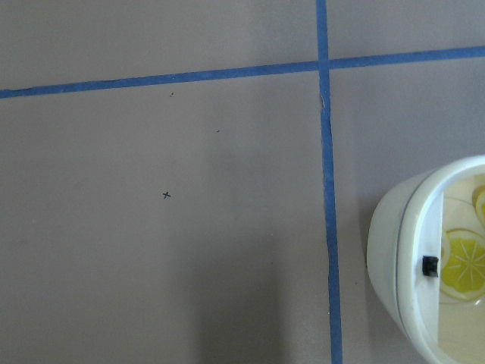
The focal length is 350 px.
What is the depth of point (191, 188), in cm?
36.4
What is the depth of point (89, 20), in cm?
39.6
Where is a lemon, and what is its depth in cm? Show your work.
Position in the image: (464, 269)
Opposite edges: (462, 230), (462, 299)
Size in pixels = 299 - 230 = 69 px
Real size ~ 6.1 cm
Distance from the camera = focal length * real size / size in pixels = 350 * 6.1 / 69 = 30.9 cm
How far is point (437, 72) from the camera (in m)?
0.338
